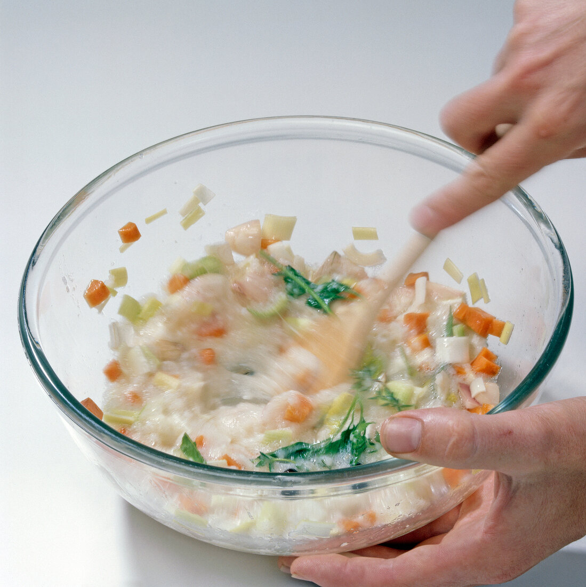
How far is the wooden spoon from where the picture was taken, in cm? 43.5
